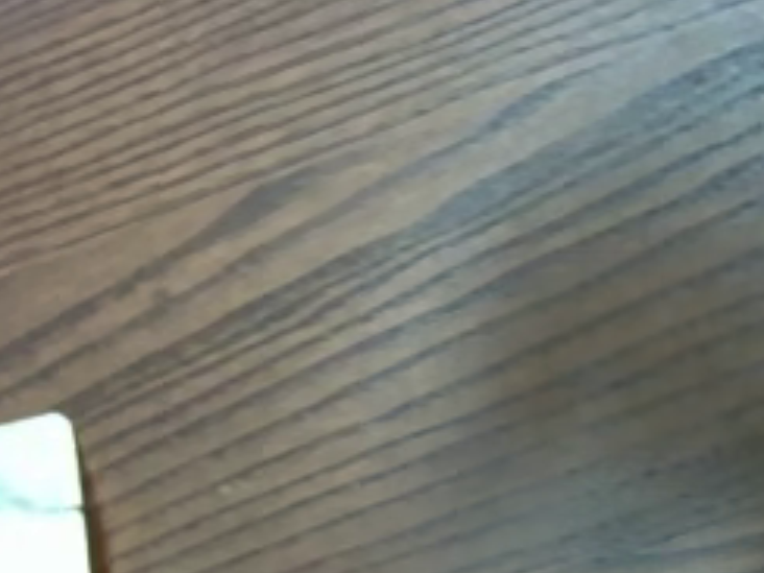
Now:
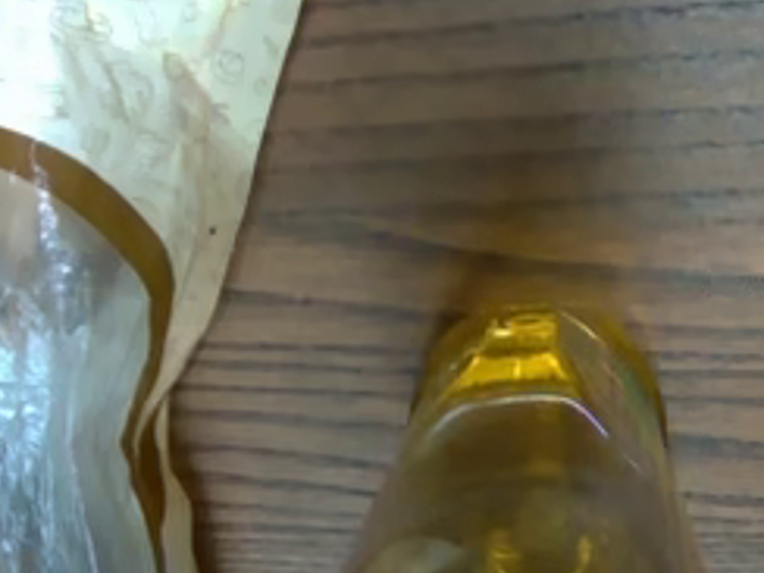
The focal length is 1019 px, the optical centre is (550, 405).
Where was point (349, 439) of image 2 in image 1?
out of view
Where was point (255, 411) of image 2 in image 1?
out of view
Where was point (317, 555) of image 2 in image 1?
out of view
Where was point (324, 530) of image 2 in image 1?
out of view
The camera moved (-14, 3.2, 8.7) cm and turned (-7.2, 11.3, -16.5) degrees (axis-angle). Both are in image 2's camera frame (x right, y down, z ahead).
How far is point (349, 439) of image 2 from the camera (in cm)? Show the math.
Same point in image 1: out of view, so can't triangulate
Depth by eye ≈ 19.0 cm
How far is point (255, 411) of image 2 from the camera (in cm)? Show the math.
Same point in image 1: out of view, so can't triangulate
Depth by eye ≈ 18.9 cm
